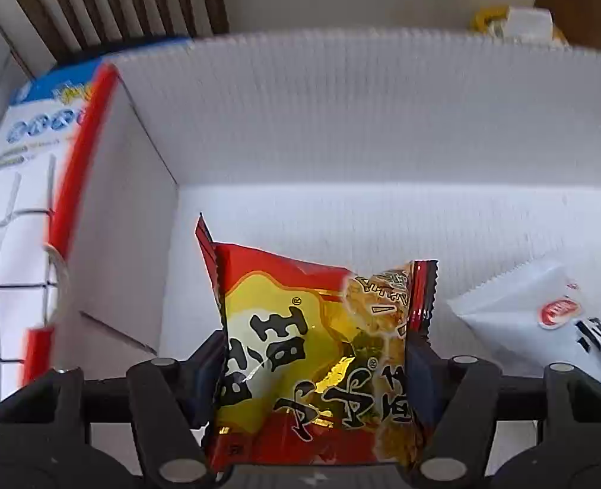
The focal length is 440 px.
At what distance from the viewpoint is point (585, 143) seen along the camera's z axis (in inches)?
7.86

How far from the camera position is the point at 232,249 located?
0.14m

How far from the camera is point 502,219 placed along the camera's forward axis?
0.777ft

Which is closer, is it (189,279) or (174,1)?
(189,279)

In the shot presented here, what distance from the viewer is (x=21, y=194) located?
257 millimetres

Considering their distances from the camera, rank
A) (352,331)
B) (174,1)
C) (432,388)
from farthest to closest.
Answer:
(174,1) > (352,331) > (432,388)

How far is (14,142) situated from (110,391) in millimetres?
803

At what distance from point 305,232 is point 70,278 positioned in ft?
0.44

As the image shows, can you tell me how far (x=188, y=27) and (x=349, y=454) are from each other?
861mm

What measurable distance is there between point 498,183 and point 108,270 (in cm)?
21.4

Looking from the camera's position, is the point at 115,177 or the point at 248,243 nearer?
the point at 115,177

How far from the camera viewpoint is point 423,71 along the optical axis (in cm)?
17.1

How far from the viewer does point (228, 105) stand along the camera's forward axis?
194 millimetres

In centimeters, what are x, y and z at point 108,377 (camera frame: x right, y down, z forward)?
(-7.9, 5.4, 16.4)

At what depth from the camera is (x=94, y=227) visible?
159 millimetres

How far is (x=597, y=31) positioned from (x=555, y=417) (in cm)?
196.0

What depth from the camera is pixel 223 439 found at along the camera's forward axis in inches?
4.46

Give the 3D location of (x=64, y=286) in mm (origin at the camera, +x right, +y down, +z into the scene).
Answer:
(-82, 15, 139)

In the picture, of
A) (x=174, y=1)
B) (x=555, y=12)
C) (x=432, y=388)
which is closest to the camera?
(x=432, y=388)

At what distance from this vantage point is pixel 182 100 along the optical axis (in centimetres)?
19.0

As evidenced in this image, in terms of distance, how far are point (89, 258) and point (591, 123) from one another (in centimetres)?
23.9

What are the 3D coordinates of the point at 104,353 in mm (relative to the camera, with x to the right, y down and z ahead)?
(-79, 44, 163)

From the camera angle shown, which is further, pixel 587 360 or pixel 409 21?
pixel 409 21
